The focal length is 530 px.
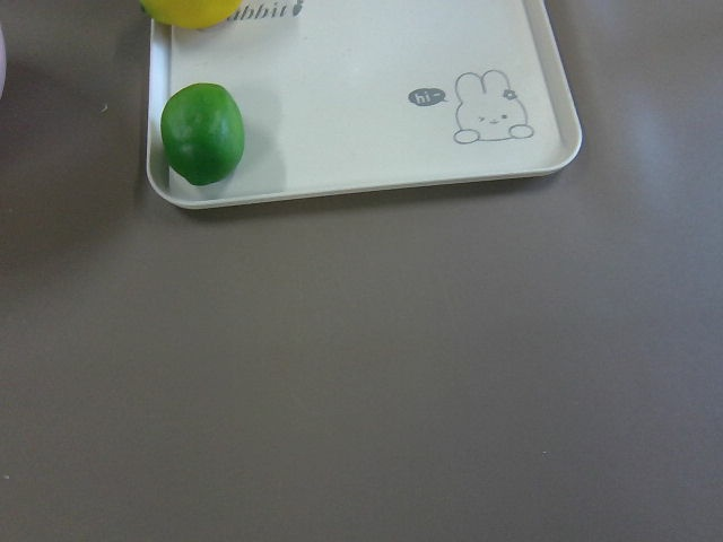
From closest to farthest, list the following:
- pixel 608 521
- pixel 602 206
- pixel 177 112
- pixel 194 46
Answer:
pixel 608 521
pixel 177 112
pixel 602 206
pixel 194 46

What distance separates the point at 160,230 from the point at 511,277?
0.785 feet

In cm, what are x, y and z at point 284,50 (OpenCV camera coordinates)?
(-6.1, -17.5, 41.0)

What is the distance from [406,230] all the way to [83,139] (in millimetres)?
243

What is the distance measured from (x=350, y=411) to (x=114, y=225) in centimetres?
20.3

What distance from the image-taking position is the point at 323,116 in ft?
1.281

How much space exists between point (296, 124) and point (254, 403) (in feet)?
0.661

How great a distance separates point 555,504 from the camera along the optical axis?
0.307 metres

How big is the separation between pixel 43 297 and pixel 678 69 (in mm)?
497

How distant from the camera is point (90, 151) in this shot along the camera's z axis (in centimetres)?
37.7

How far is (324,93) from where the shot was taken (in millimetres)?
398

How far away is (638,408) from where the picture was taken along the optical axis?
32.6cm

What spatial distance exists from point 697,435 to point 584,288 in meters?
0.111

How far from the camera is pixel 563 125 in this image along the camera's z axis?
0.391 metres

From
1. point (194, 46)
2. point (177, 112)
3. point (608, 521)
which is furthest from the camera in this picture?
point (194, 46)

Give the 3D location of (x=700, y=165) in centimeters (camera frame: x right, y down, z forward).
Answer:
(25.0, -8.0, 38.7)

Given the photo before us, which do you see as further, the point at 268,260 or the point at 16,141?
the point at 16,141

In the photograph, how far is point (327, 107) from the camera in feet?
1.291

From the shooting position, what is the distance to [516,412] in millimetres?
324

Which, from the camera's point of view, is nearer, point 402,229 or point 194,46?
point 402,229

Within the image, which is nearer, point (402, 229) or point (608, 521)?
point (608, 521)

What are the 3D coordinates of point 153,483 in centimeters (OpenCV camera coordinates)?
(-12.1, 12.2, 30.4)

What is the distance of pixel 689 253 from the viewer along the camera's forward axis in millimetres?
362
